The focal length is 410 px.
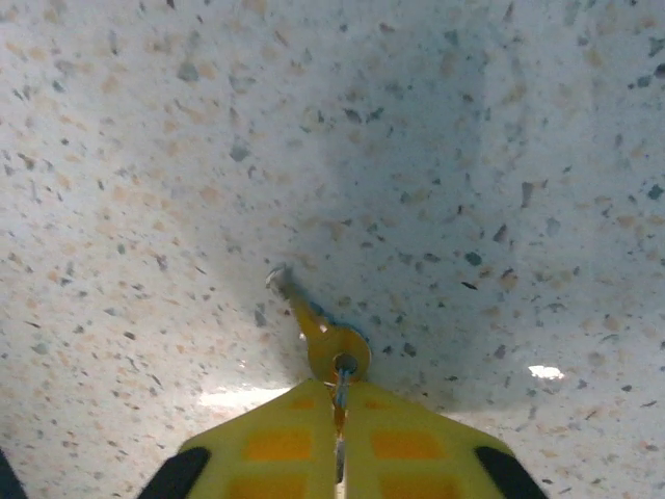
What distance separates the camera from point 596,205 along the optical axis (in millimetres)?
74

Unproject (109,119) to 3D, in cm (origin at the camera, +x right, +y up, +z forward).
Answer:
(-4.6, 2.7, 8.2)

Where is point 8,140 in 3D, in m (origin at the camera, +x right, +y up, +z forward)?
(-0.070, 0.024, 0.087)

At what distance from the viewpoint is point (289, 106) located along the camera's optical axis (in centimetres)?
7.6

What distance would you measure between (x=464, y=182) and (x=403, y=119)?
0.054 ft

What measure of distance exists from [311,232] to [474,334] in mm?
41

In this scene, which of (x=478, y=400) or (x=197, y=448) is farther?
(x=478, y=400)

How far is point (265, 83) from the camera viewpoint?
0.247 ft

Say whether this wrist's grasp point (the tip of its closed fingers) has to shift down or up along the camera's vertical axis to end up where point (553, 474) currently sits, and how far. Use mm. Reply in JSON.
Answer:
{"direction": "down", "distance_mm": 18}

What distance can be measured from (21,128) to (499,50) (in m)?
0.096

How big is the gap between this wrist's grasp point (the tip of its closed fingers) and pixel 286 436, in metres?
0.024

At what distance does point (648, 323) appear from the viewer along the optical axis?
0.080 m

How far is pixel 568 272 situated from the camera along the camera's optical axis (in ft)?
0.259

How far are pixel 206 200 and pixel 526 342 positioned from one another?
0.073m

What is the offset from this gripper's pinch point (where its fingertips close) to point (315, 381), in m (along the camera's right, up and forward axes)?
(-0.006, 0.005, 0.001)

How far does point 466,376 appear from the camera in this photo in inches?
3.53

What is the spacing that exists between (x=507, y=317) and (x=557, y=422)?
2.9cm

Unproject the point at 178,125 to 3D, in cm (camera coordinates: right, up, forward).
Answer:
(-3.1, 2.5, 8.0)

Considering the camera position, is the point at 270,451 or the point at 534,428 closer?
the point at 270,451

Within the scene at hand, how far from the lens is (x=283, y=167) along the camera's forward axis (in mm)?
80

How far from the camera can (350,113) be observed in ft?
0.246

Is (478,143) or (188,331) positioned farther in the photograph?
(188,331)

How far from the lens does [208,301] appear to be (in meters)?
0.093

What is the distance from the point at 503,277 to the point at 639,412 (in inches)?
1.72

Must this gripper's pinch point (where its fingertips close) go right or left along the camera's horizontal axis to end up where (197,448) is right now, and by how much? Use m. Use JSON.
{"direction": "left", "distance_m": 0.023}
